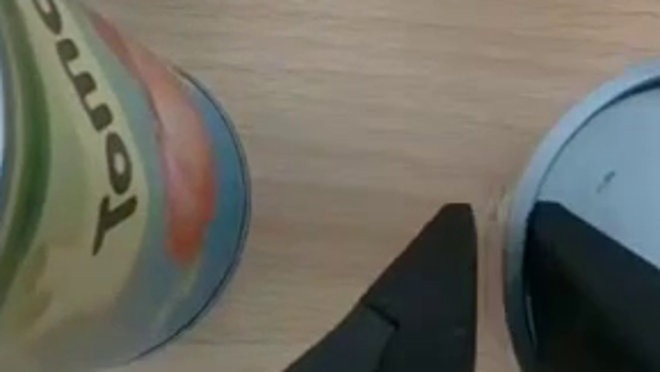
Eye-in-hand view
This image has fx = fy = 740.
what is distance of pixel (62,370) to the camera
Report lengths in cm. Looks like 9.8 cm.
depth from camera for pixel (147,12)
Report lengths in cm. I'd estimate 17.0 cm.
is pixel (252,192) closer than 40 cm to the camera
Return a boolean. True
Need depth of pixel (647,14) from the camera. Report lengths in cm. Estimated at 15.7 cm.
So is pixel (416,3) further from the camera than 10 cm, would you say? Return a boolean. True
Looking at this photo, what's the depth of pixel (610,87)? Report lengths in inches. About 3.9 in.
